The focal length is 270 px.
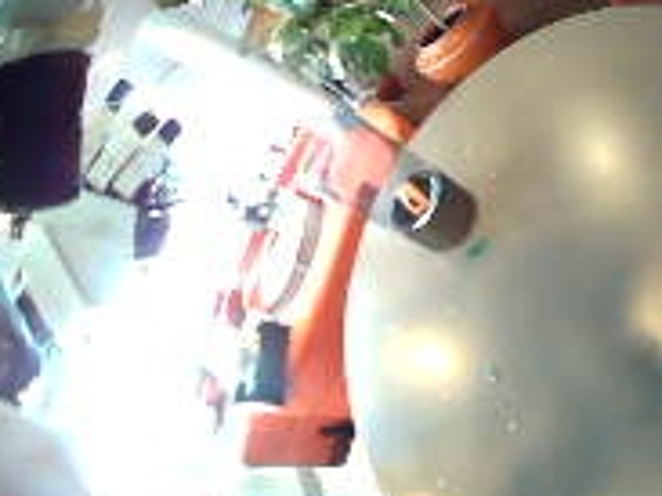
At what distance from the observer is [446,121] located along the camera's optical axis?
1.740 feet

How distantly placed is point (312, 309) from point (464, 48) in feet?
5.35

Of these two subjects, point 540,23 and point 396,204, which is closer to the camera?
point 396,204

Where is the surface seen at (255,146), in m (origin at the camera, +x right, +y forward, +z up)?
(-1.560, 5.204, 1.989)

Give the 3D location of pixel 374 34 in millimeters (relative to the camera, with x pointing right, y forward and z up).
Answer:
(143, 903, 866)

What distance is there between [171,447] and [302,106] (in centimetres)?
501.5

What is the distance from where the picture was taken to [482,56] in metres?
1.23

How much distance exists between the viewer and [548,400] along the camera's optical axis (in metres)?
0.20

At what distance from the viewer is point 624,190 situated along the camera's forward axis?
0.595 feet

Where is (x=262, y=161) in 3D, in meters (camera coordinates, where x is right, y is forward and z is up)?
(-1.402, 5.257, 1.703)

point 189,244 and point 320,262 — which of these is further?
point 189,244

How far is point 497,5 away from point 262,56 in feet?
8.35

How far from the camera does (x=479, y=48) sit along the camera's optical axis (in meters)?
1.19

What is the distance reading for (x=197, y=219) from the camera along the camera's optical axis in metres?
4.91

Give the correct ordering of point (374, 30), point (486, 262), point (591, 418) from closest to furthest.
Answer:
1. point (591, 418)
2. point (486, 262)
3. point (374, 30)

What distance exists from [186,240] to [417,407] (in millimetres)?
5278

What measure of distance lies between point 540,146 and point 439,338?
321mm

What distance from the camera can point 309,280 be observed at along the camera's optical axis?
4.089 feet

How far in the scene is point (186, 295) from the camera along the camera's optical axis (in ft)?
15.26

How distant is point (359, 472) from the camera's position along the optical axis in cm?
44.6

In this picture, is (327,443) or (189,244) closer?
(327,443)

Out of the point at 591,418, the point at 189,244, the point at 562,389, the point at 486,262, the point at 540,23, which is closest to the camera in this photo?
the point at 591,418

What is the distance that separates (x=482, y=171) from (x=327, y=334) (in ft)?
2.97
